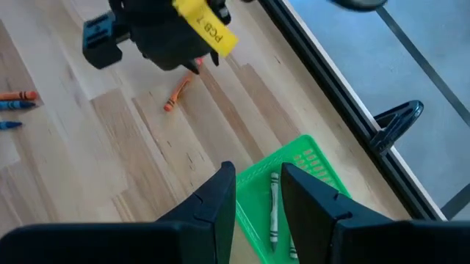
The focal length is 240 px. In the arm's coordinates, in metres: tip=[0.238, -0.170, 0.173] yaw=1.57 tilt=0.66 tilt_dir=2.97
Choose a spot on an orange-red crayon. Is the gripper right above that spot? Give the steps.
Orange-red crayon: pixel (15, 95)
Spot straight below the gripper: (228, 192)
Error right in the image ≈ -0.248 m
Error up in the image ≈ 0.104 m
Image right, in the arm's axes = (cos(yaw), sin(yaw)) = (cos(1.57), sin(1.57)) = (0.001, 1.000)
Image up, in the arm's axes = (-sin(yaw), cos(yaw)) = (-1.000, 0.001)
Move = error right · image right + error up · image up = -0.248 · (0.001, 1.000) + 0.104 · (-1.000, 0.001) = (-0.104, -0.248) m
Target = tip + move = (0.238, -0.170) + (-0.104, -0.248) = (0.134, -0.418) m
Length of the move = √((-0.104)² + (-0.248)²) = 0.269 m
Lined up (within 0.02 m)? 0.269 ≥ 0.02, so no
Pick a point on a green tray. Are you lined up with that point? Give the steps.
Green tray: pixel (301, 153)
Spot straight below the gripper: (228, 192)
Error right in the image ≈ 0.082 m
Error up in the image ≈ 0.043 m
Image right, in the arm's axes = (cos(yaw), sin(yaw)) = (cos(1.57), sin(1.57)) = (0.001, 1.000)
Image up, in the arm's axes = (-sin(yaw), cos(yaw)) = (-1.000, 0.001)
Move = error right · image right + error up · image up = 0.082 · (0.001, 1.000) + 0.043 · (-1.000, 0.001) = (-0.043, 0.082) m
Target = tip + move = (0.238, -0.170) + (-0.043, 0.082) = (0.195, -0.088) m
Length of the move = √((-0.043)² + 0.082²) = 0.093 m
Lined up (within 0.02 m)? 0.093 ≥ 0.02, so no
